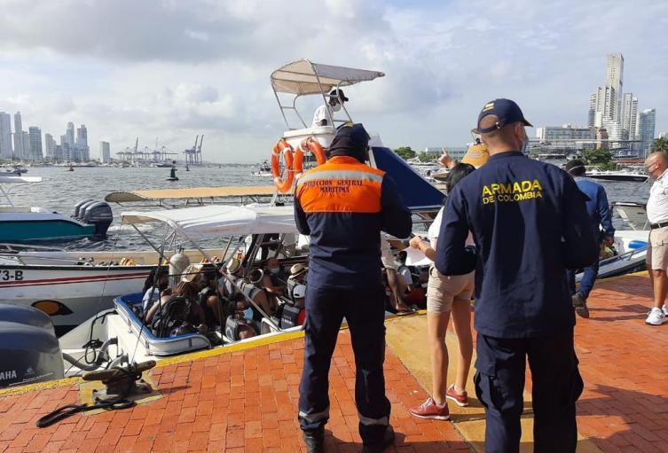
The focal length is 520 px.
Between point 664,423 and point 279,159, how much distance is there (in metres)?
7.61

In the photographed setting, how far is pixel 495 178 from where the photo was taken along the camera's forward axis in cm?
230

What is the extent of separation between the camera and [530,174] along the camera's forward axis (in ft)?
7.48

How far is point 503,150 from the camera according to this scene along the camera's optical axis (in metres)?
2.42

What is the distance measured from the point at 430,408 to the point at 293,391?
45.1 inches

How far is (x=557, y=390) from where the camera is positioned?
2.37 meters

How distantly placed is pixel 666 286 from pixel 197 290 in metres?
5.62

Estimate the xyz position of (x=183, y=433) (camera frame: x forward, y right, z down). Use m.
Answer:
(3.57, -1.03, 1.42)

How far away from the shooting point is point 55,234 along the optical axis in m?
21.8

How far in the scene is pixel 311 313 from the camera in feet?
9.95

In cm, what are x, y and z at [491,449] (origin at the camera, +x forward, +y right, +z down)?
(244, 74, 105)

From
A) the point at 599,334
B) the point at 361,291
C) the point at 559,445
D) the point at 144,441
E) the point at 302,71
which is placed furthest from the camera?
the point at 302,71

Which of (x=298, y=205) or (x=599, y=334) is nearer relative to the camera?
(x=298, y=205)

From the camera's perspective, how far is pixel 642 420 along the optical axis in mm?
3604

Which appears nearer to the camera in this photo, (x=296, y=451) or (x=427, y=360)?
(x=296, y=451)

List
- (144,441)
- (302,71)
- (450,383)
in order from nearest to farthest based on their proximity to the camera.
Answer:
(144,441), (450,383), (302,71)

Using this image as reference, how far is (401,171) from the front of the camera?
9469mm

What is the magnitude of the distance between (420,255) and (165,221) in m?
3.57

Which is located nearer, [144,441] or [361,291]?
[361,291]

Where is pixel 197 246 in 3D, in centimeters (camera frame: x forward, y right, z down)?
(575, -151, 23)

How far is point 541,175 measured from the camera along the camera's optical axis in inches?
89.4

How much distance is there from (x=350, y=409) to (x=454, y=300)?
1.13 m

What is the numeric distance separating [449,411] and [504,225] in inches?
74.4
